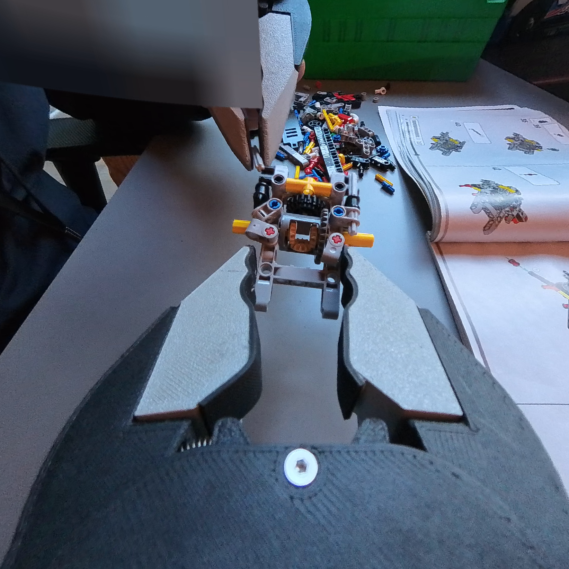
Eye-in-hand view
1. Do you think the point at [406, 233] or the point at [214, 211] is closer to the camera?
the point at [406, 233]
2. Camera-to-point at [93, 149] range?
0.39 m
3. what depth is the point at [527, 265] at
0.20 m
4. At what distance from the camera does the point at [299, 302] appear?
0.21 m
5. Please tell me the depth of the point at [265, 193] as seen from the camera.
0.14 m
